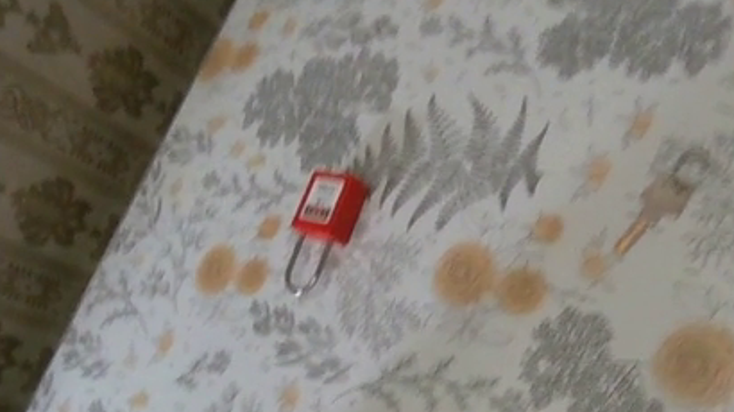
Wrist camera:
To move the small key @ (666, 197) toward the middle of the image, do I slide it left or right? Left
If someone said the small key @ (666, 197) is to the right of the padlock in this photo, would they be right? Yes
